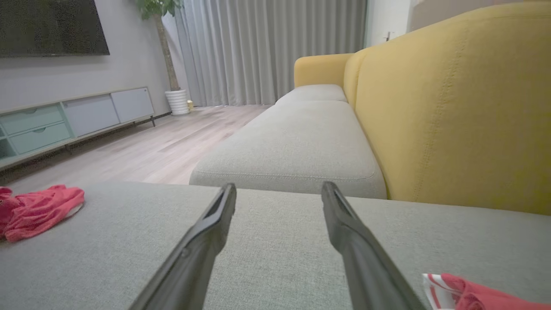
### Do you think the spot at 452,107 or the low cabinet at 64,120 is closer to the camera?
the spot at 452,107

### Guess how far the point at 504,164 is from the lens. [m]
0.37 m

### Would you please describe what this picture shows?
The picture shows a living room seen from just above a grey and yellow sofa, with reddish cloths lying on the seat, a low cabinet, a wall-mounted screen, a potted plant and grey curtains in the background.

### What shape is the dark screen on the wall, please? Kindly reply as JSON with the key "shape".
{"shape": "rectangular"}

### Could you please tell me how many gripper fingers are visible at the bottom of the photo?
There are two gripper fingers visible.

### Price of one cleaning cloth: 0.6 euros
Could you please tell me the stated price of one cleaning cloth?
0.6 euros

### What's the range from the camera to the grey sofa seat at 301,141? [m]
0.68 m

